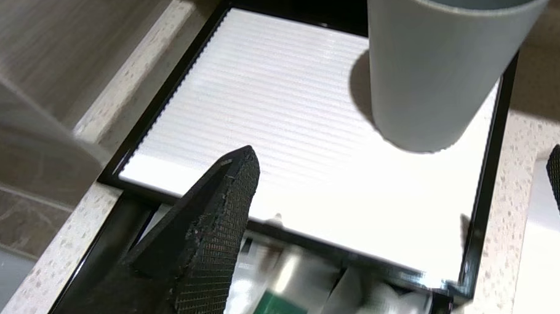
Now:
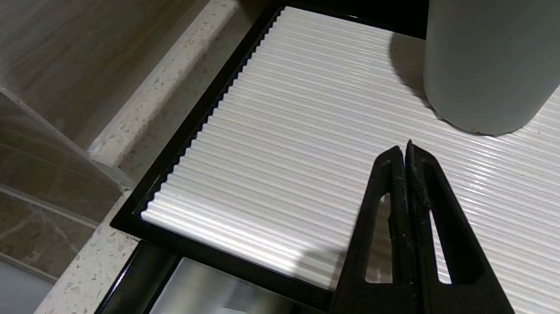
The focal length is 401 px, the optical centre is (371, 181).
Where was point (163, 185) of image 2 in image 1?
[136, 152]
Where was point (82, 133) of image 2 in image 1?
[68, 116]
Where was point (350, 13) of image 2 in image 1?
[287, 14]
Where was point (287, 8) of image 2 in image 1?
[232, 10]
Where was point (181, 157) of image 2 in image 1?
[149, 131]
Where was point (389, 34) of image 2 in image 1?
[320, 30]
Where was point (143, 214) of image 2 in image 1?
[121, 175]
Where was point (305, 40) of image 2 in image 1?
[247, 36]
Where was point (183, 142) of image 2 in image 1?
[150, 120]
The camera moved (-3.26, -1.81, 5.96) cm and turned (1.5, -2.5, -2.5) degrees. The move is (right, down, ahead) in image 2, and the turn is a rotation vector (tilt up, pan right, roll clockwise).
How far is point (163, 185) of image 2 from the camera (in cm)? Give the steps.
Same point in image 1: (136, 152)
Lens distortion: small
Corrected for the turn = (136, 152) rotated by (-1.5, 2.5, 2.5) degrees = (161, 154)
Parallax in y = 154 - 185 = -31 px
Pixels from centre = 154 - 181 = -27 px
Depth = (focal length * move down - pixels from centre * move ahead) / parallax = (401 * (-1.81) - (-27) * 5.96) / (-31) = (-725.81 - (-160.92)) / (-31) = -564.89 / (-31) = 18.2 cm
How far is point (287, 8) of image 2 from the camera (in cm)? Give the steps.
Same point in image 1: (232, 10)
Lens distortion: small
Corrected for the turn = (232, 10) rotated by (-1.5, 2.5, 2.5) degrees = (260, 19)
Parallax in x = 260 - 287 = -27 px
Pixels from centre = 260 - 371 = -111 px
Depth = (focal length * move right - pixels from centre * move ahead) / parallax = (401 * (-3.26) - (-111) * 5.96) / (-27) = (-1307.26 - (-661.56)) / (-27) = -645.7 / (-27) = 23.9 cm
